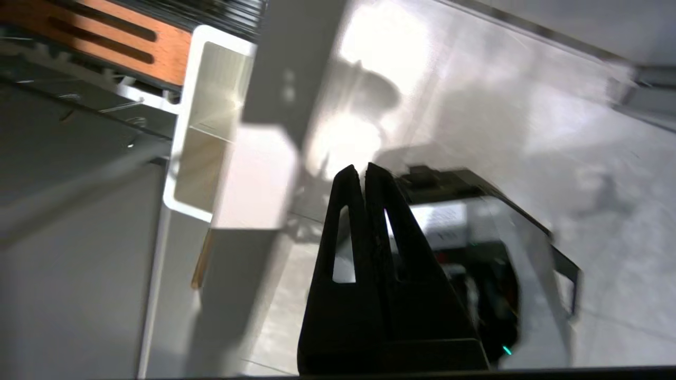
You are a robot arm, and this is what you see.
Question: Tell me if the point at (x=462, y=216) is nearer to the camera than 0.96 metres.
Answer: yes

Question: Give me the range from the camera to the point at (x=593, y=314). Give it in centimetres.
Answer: 98.9 centimetres from the camera.

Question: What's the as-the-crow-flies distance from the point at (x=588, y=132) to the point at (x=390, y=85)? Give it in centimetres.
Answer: I get 49.8 centimetres.

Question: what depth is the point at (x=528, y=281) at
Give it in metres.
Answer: 0.691 metres from the camera.

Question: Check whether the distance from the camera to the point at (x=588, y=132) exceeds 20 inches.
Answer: yes

